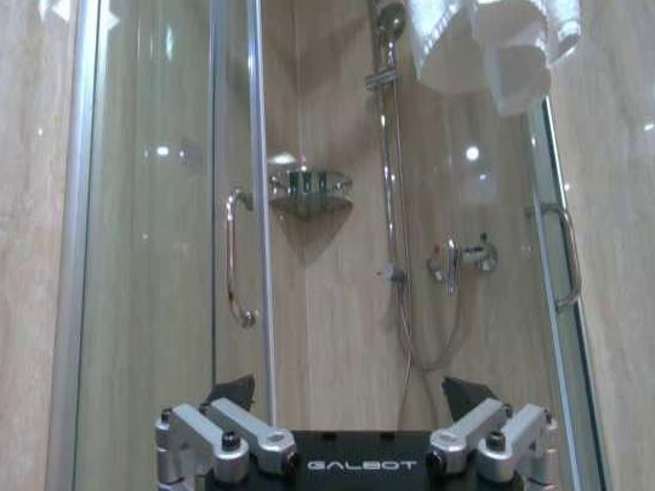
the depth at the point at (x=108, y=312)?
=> 71.5 centimetres
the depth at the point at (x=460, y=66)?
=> 67.7 centimetres
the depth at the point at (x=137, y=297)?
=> 67.8 centimetres
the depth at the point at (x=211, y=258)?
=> 59.6 centimetres
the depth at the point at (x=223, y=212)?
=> 60.2 centimetres
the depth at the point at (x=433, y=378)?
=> 120.9 centimetres
